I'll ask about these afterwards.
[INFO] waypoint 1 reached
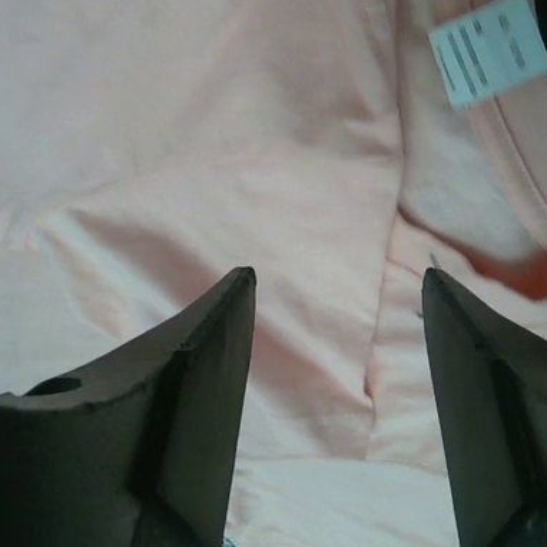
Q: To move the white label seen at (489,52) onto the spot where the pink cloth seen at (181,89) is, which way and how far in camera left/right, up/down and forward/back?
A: 108 millimetres left / 2 millimetres down / 46 millimetres forward.
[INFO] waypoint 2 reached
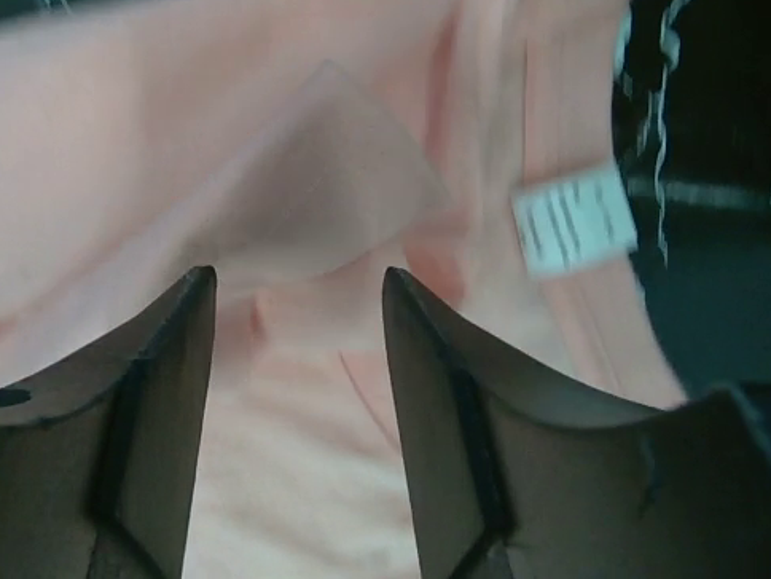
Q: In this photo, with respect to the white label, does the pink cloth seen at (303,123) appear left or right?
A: Left.
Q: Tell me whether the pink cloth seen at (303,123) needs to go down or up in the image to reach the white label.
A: Down.
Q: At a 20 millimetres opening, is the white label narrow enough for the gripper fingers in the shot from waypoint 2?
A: Nope.
